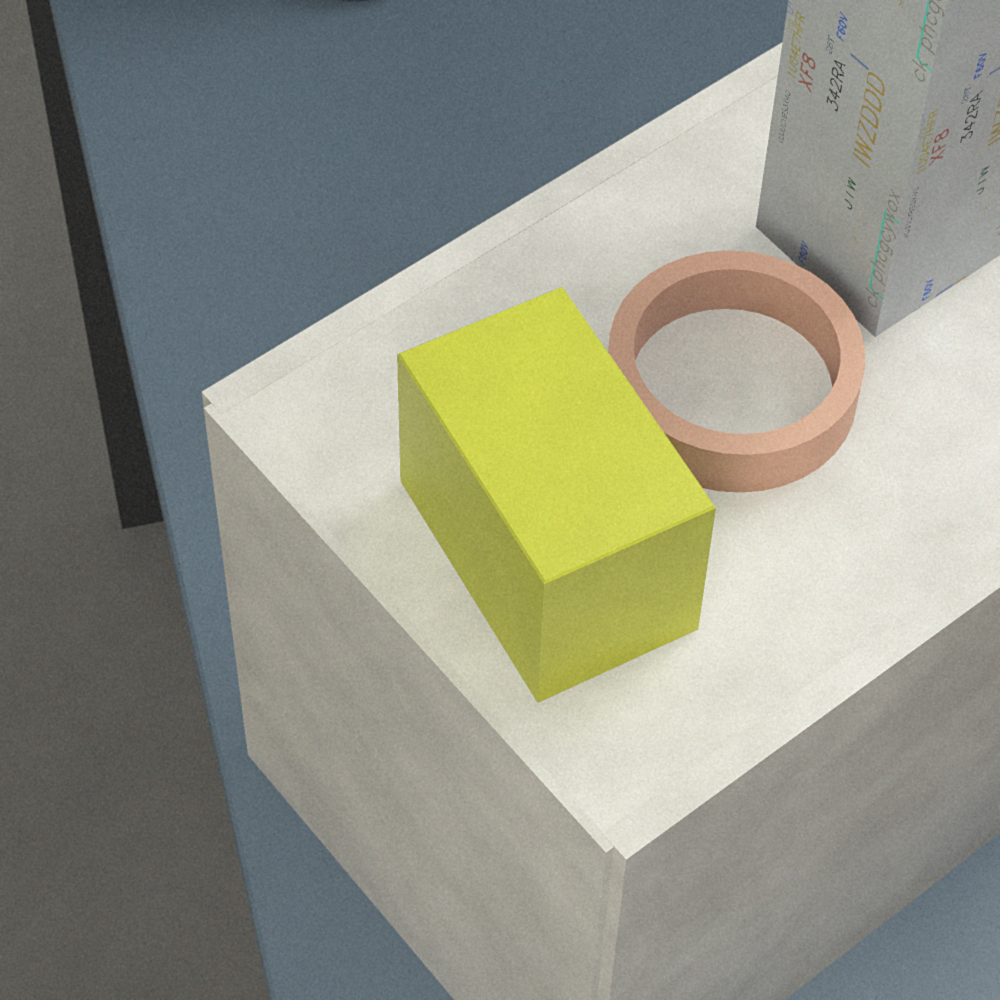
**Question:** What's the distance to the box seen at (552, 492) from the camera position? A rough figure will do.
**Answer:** 0.88 metres

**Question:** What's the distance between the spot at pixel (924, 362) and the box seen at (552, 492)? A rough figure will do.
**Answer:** 0.20 metres

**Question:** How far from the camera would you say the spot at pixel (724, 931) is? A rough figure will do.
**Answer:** 1.03 metres

